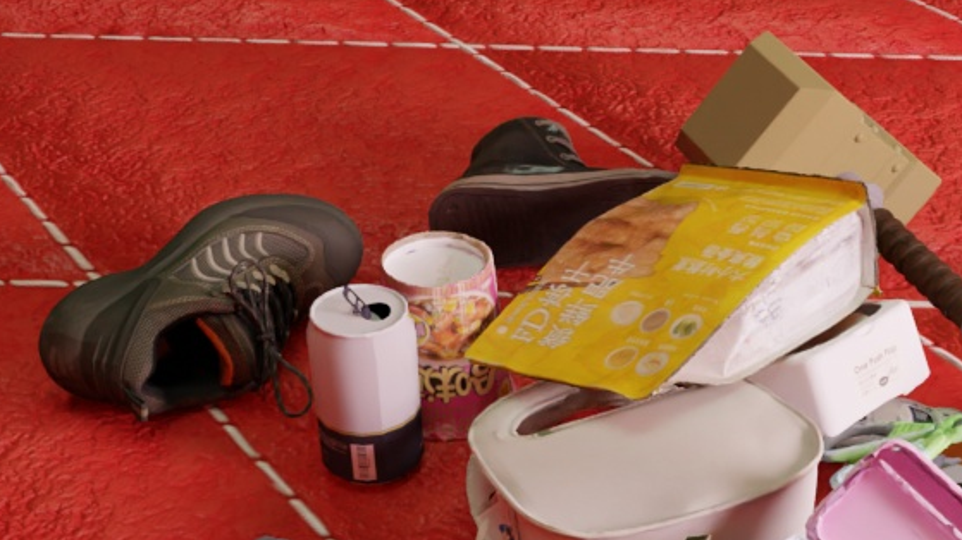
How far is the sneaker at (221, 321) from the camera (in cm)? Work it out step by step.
Opposite edges: (72, 394), (352, 221)
True size parallel to the image plane ~ 21.7 cm
Apparent size = sqrt((352 - 72)**2 + (394 - 221)**2) = 329 px
Focal length ~ 1580 px
Distance = focal length * true size / apparent size = 1580 * 21.7 / 329 = 104.2 cm
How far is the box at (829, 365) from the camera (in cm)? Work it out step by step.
Opposite edges: (769, 392), (909, 305)
True size parallel to the image plane ~ 10.5 cm
Apparent size = sqrt((909 - 769)**2 + (392 - 305)**2) = 165 px
Distance = focal length * true size / apparent size = 1580 * 10.5 / 165 = 100.5 cm
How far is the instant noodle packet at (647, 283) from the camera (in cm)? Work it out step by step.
Opposite edges: (512, 372), (863, 185)
True size parallel to the image plane ~ 24.7 cm
Apparent size = sqrt((863 - 512)**2 + (372 - 185)**2) = 398 px
Distance = focal length * true size / apparent size = 1580 * 24.7 / 398 = 98.1 cm
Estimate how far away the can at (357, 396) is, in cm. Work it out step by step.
Opposite edges: (356, 284), (372, 483)
True size parallel to the image plane ~ 12.1 cm
Apparent size = sqrt((372 - 356)**2 + (483 - 284)**2) = 200 px
Distance = focal length * true size / apparent size = 1580 * 12.1 / 200 = 95.6 cm
